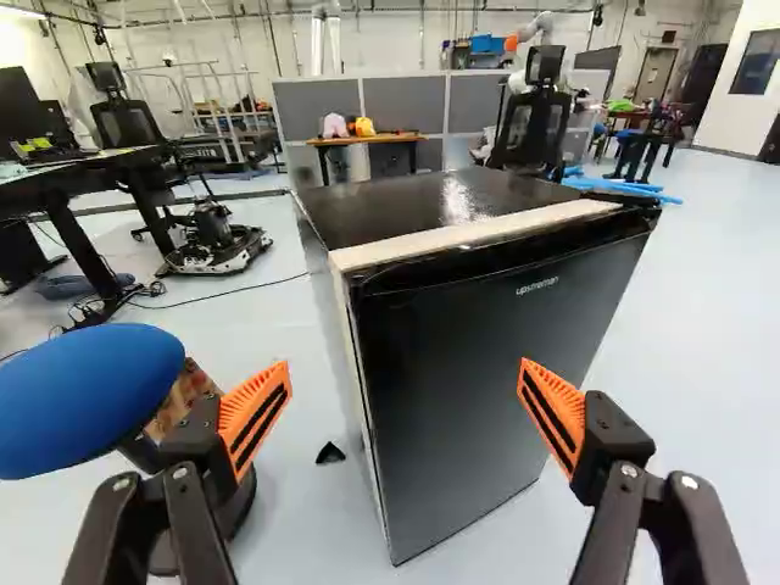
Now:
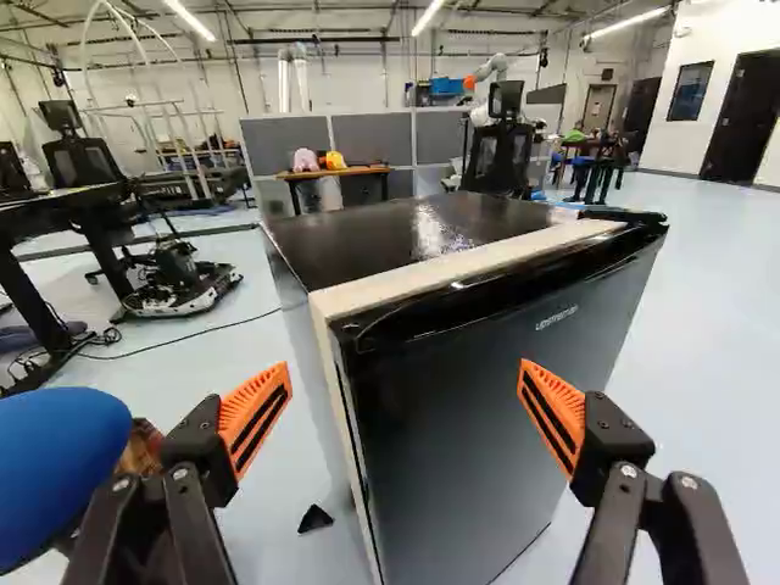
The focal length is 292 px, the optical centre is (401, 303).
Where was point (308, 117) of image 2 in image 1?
[340, 80]
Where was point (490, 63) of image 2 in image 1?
[535, 23]
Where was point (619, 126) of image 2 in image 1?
[677, 96]
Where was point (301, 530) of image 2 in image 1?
[318, 461]
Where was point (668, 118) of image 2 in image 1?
[731, 91]
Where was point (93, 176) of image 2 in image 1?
[135, 137]
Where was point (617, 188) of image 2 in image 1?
[664, 166]
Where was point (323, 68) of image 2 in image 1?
[358, 25]
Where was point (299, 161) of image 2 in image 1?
[329, 127]
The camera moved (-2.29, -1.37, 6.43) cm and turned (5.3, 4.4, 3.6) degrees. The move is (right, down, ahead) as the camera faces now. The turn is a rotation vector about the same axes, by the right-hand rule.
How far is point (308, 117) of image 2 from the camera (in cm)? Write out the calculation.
Same point in image 1: (340, 80)
Lens distortion: small
Without the rotation = (340, 80) rotated by (-5.3, -4.4, -3.6) degrees = (308, 121)
Disparity in y = 121 - 117 = 4 px, too small to triangulate
Depth by eye: about 262.2 cm
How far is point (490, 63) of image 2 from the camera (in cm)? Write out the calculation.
Same point in image 1: (535, 23)
Lens distortion: too large to triangulate
Depth by eye: about 304.9 cm
